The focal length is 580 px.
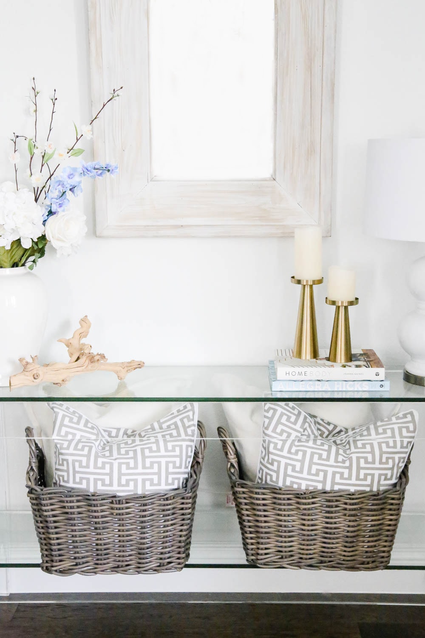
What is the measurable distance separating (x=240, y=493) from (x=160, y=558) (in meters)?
0.25

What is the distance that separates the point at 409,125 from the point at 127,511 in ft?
3.95

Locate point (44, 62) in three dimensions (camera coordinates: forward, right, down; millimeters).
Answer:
(1494, -434, -661)

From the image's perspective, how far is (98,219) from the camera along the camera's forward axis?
5.05 feet

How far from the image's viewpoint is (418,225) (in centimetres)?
125

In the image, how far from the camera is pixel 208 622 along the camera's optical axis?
5.45ft

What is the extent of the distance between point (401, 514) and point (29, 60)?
157 centimetres

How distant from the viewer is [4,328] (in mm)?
1383

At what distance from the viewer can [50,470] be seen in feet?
4.91

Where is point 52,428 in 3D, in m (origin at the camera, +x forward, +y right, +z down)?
(1.48, -0.41, 0.28)

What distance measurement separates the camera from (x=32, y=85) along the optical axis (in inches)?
59.4

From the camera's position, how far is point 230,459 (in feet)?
4.65

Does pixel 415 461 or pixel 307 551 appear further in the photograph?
pixel 415 461

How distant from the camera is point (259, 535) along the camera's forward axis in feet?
4.61

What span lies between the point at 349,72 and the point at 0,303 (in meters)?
1.05

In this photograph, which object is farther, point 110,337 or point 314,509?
point 110,337

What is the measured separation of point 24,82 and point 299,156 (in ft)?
2.43

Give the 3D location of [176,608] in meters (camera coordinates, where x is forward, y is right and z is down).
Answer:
(1.72, -0.11, 0.86)

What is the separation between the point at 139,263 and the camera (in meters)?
1.60

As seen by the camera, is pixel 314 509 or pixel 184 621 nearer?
pixel 314 509

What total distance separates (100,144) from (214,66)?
36cm
